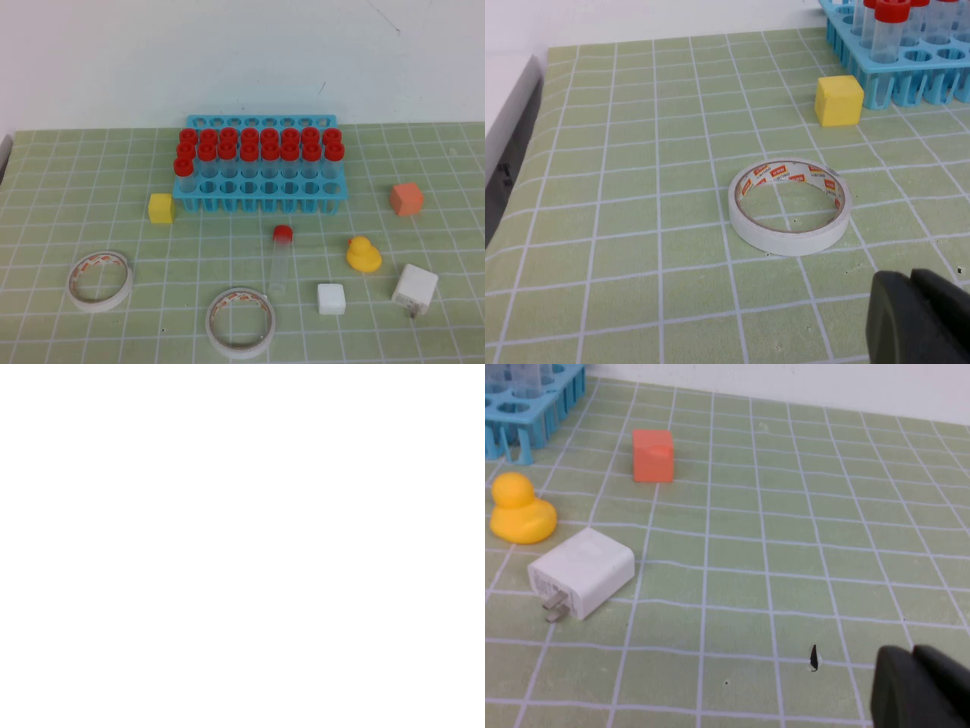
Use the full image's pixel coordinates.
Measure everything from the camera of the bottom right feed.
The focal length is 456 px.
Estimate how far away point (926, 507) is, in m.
0.47
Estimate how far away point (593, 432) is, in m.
0.51
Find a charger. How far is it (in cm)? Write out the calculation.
Pixel: (581, 573)
Opposite edges: (543, 599), (625, 546)
Apparent span = √((625 − 543)² + (599 − 546)²) = 98 px
True span ≈ 6.6 cm
Depth = focal length × true span ÷ apparent span = 456 × 6.6 ÷ 98 = 30.7 cm
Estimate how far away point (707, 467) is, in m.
0.48
